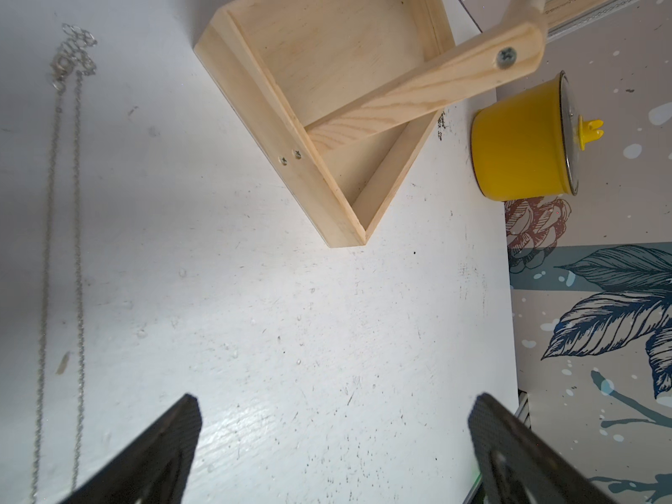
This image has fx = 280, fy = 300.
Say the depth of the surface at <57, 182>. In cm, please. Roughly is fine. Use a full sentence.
Relative to the camera, the surface at <57, 182> sits at a depth of 12 cm.

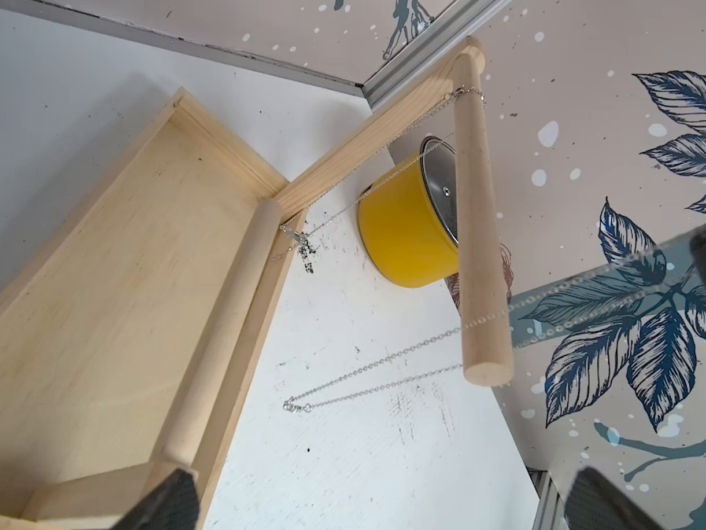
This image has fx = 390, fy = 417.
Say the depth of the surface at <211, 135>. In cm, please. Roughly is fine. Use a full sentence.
Relative to the camera, the surface at <211, 135> sits at a depth of 37 cm.

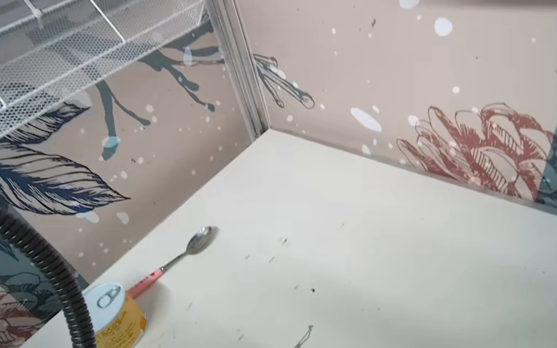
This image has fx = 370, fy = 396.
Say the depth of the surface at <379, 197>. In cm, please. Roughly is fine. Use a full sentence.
Relative to the camera, the surface at <379, 197> sits at a depth of 58 cm.

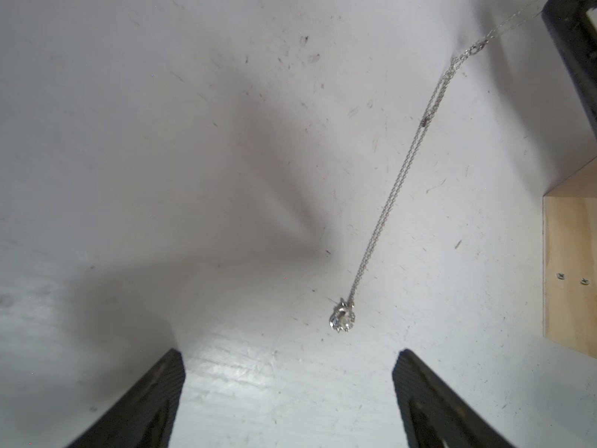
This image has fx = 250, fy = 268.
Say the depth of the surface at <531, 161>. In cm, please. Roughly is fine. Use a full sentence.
Relative to the camera, the surface at <531, 161> sits at a depth of 22 cm.

